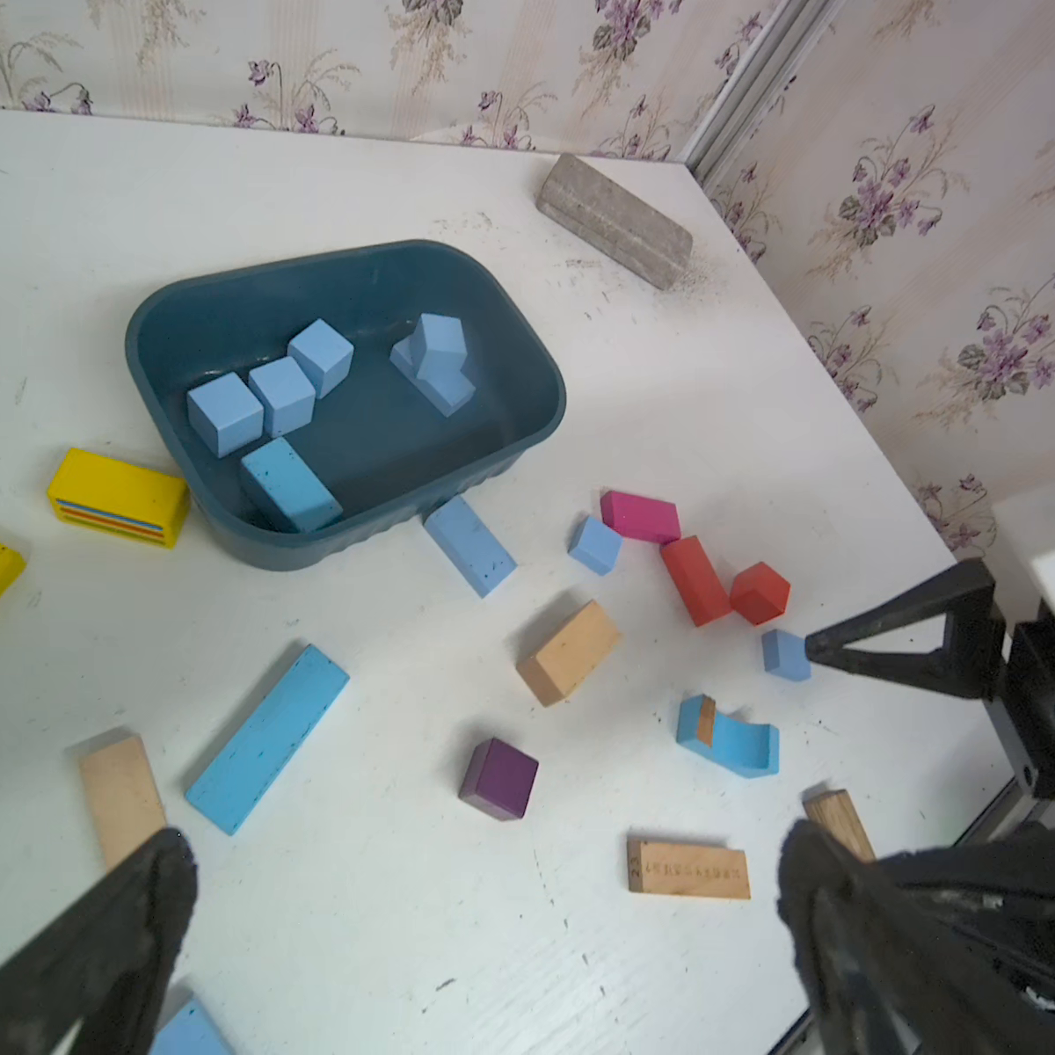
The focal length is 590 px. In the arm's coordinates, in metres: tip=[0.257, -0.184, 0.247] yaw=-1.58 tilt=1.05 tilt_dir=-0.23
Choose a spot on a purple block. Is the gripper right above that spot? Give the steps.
Purple block: pixel (503, 771)
Where the gripper would land: (321, 884)
Gap right in the image ≈ 0.084 m
Gap up in the image ≈ 0.048 m
Image right, in the arm's axes = (cos(yaw), sin(yaw)) = (cos(-1.58), sin(-1.58)) = (-0.009, -1.000)
Image up, in the arm's axes = (-sin(yaw), cos(yaw)) = (1.000, -0.009)
Move = gap right * image right + gap up * image up = 0.084 * (-0.009, -1.000) + 0.048 * (1.000, -0.009) = (0.047, -0.084) m
New position = tip + move = (0.257, -0.184) + (0.047, -0.084) = (0.304, -0.268) m
Length of the move = sqrt(0.047^2 + (-0.084)^2) = 0.096 m
Lined up (within 0.02 m)? 0.096 >= 0.02, so no
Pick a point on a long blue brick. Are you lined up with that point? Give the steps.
Long blue brick: pixel (233, 782)
Where the gripper would land: (321, 884)
Gap right in the image ≈ -0.047 m
Gap up in the image ≈ 0.039 m
Image right, in the arm's axes = (cos(yaw), sin(yaw)) = (cos(-1.58), sin(-1.58)) = (-0.009, -1.000)
Image up, in the arm's axes = (-sin(yaw), cos(yaw)) = (1.000, -0.009)
Move = gap right * image right + gap up * image up = -0.047 * (-0.009, -1.000) + 0.039 * (1.000, -0.009) = (0.039, 0.047) m
New position = tip + move = (0.257, -0.184) + (0.039, 0.047) = (0.296, -0.137) m
Length of the move = sqrt(0.039^2 + 0.047^2) = 0.061 m
Lined up (within 0.02 m)? 0.061 >= 0.02, so no
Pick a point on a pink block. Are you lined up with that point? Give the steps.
Pink block: pixel (643, 518)
Where the gripper would land: (321, 884)
Gap right in the image ≈ 0.205 m
Gap up in the image ≈ 0.224 m
Image right, in the arm's axes = (cos(yaw), sin(yaw)) = (cos(-1.58), sin(-1.58)) = (-0.009, -1.000)
Image up, in the arm's axes = (-sin(yaw), cos(yaw)) = (1.000, -0.009)
Move = gap right * image right + gap up * image up = 0.205 * (-0.009, -1.000) + 0.224 * (1.000, -0.009) = (0.222, -0.207) m
New position = tip + move = (0.257, -0.184) + (0.222, -0.207) = (0.479, -0.391) m
Length of the move = sqrt(0.222^2 + (-0.207)^2) = 0.304 m
Lined up (within 0.02 m)? 0.304 >= 0.02, so no
